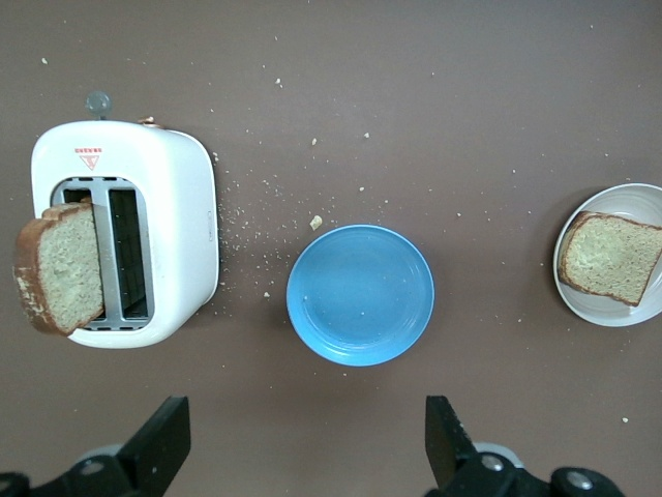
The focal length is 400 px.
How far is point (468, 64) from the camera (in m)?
0.504
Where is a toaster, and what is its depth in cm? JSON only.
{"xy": [167, 216], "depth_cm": 37.7}
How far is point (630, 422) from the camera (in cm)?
61.4
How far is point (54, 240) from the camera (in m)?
0.321
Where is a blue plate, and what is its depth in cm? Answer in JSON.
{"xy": [360, 295], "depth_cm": 55.5}
